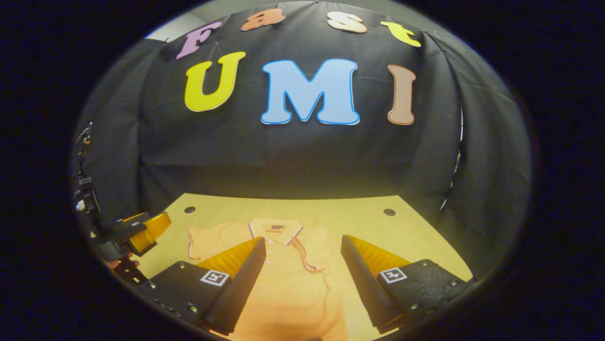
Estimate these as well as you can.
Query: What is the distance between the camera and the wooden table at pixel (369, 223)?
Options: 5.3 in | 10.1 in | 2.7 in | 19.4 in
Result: 19.4 in
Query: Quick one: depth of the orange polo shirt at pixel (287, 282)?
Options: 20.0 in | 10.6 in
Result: 10.6 in
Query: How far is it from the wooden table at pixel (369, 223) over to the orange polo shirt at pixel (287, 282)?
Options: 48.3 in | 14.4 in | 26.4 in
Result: 14.4 in
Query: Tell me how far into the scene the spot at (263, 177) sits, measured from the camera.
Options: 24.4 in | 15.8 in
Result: 24.4 in
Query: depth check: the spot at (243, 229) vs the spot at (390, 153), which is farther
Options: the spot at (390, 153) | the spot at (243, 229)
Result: the spot at (390, 153)
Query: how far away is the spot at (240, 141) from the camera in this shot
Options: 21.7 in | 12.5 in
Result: 21.7 in
